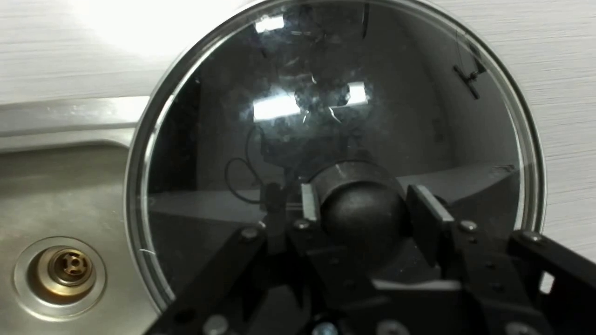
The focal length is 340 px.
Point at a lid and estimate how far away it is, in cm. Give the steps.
Position in the image: (321, 83)
Opposite edges: (128, 173), (519, 90)
Apparent size = sqrt((519 - 128)^2 + (173 - 90)^2) = 400 px
True size ≈ 23.8 cm
Distance = focal length * true size / apparent size = 340 * 23.8 / 400 = 20.2 cm
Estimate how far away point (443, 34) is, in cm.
20.5
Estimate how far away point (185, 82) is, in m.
0.198
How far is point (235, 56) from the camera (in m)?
0.199
